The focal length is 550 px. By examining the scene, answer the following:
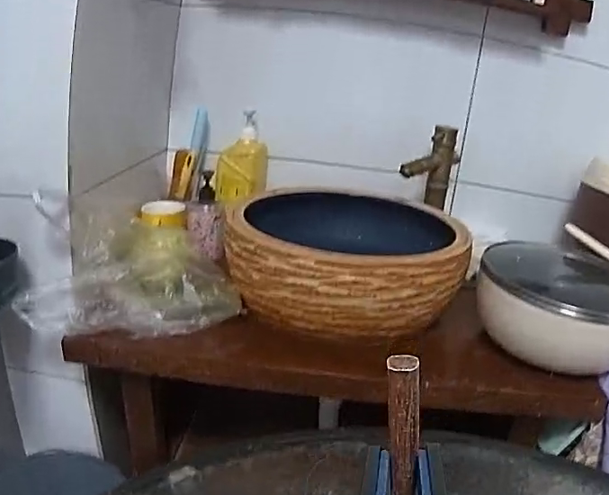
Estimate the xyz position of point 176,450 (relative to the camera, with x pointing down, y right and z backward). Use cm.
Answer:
(33.5, -22.8, -88.1)

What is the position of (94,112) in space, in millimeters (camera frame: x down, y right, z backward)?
(-206, -320, -772)

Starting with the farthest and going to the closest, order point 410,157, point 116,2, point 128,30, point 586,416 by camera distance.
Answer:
point 410,157, point 128,30, point 116,2, point 586,416

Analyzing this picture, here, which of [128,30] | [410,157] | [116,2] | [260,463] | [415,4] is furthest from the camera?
[410,157]

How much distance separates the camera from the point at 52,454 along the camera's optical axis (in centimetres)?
85.5

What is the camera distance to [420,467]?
0.345 feet

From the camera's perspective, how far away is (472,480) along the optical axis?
52.0cm

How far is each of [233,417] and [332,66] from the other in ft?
2.22

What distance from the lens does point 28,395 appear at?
0.86 m

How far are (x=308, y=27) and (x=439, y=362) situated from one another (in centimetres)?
67.3

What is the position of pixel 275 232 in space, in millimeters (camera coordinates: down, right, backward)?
(-25, -49, -931)

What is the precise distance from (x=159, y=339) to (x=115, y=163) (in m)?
0.31

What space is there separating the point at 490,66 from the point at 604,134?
279 mm

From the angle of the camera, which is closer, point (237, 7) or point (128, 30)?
point (128, 30)

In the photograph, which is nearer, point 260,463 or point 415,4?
point 260,463

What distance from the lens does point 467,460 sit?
551mm

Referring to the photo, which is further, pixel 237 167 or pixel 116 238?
pixel 237 167

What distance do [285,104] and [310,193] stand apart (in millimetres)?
199

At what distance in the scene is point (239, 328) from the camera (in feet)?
2.62

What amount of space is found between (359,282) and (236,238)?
0.19m

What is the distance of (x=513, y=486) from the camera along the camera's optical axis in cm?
51.2

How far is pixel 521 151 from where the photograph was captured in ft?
3.41

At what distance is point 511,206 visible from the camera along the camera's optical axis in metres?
1.08
